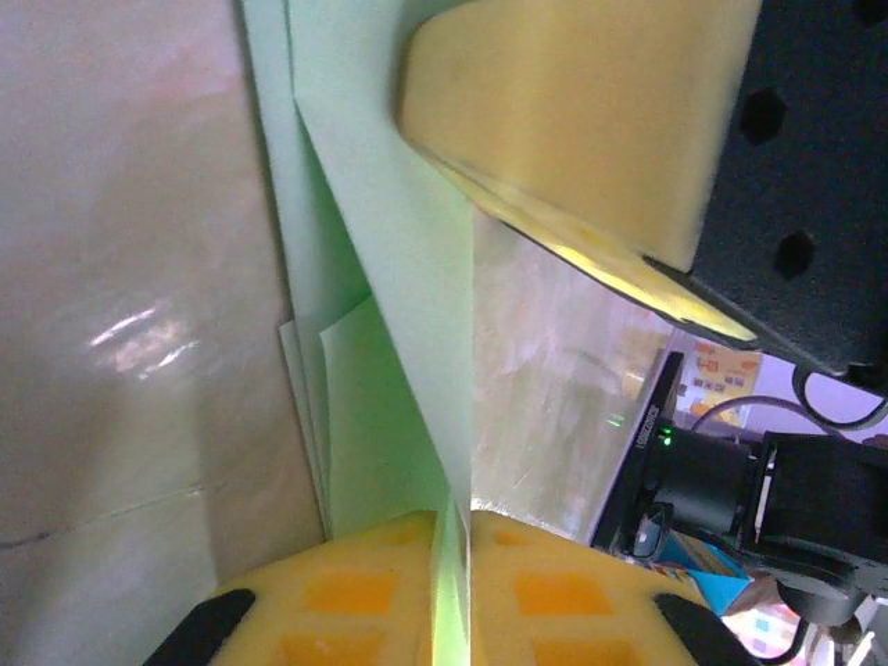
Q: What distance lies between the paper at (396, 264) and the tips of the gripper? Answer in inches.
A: 1.8
